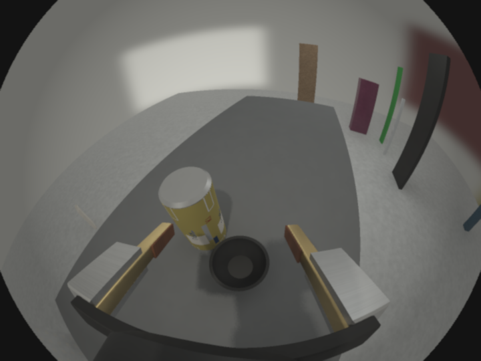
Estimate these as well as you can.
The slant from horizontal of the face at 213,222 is 90°.
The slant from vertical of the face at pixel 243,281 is 39°.
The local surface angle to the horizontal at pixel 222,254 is 53°.
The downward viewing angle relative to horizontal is 44°.
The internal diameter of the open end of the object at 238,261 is 7.3 cm.
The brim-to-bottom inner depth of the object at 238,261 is 2.5 cm.
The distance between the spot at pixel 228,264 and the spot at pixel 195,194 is 12.7 cm.
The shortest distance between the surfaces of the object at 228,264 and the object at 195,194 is 0.7 cm.
